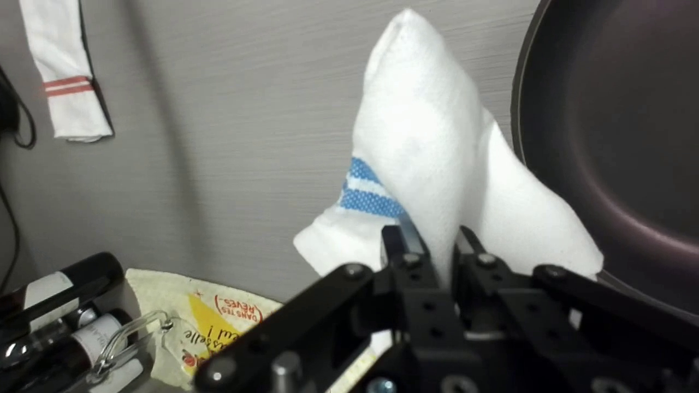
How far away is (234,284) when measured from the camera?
1.993 feet

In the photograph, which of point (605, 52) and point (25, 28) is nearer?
point (605, 52)

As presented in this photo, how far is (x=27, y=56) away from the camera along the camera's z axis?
0.691m

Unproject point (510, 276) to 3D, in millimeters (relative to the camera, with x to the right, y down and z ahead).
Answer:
(48, 24, 122)

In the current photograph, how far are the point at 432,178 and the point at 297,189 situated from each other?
35.0 cm

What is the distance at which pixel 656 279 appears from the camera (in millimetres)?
312

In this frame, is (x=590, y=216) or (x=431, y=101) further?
(x=590, y=216)

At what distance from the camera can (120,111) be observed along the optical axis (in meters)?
0.613

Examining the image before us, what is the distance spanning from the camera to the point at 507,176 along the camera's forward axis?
0.171 metres

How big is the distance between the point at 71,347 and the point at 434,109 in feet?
2.626

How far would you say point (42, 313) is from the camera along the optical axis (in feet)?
2.114

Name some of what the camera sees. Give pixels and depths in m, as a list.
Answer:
- towel (420, 137): 0.156 m
- pan (628, 137): 0.312 m

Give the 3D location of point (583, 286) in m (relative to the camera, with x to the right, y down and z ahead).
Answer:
(0.067, 0.026, 0.116)

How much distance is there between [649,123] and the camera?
11.90 inches

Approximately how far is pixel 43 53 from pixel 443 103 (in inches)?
29.29

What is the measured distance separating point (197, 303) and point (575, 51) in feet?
2.001

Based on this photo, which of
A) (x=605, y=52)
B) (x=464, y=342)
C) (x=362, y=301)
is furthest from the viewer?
(x=605, y=52)

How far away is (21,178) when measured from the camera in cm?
85.3
